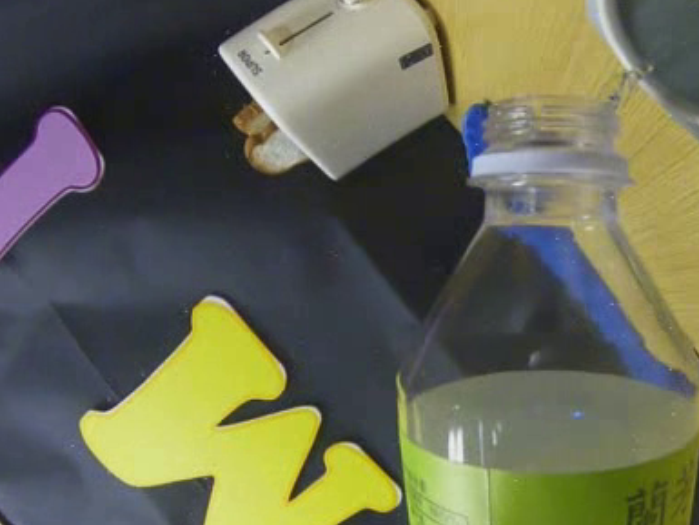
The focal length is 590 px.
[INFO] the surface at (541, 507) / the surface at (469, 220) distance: 0.560 m
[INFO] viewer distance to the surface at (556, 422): 0.081 m
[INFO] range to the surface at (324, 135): 0.488 m
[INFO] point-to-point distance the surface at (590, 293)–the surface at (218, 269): 0.619 m
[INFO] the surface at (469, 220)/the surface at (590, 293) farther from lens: the surface at (469, 220)
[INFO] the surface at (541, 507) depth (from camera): 0.078 m
